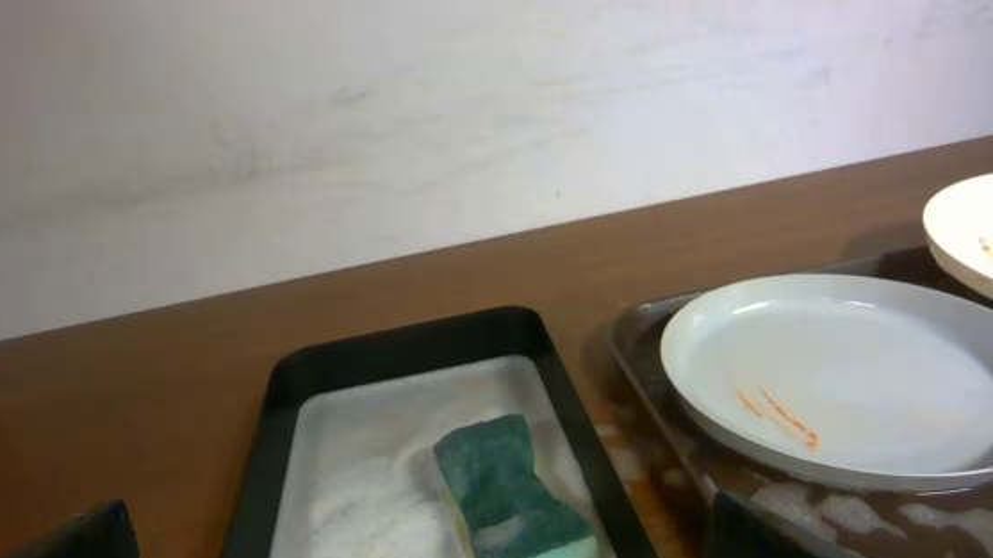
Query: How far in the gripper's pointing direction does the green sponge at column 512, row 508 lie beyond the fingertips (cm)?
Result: 12.9 centimetres
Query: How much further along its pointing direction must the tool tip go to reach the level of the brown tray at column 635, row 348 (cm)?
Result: 28.2 centimetres
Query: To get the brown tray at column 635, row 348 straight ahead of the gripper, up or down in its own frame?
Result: down
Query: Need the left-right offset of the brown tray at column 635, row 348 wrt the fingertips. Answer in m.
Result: right by 0.146 metres
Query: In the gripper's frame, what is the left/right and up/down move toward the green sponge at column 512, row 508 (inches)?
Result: right by 1.6 inches, then down by 4.8 inches
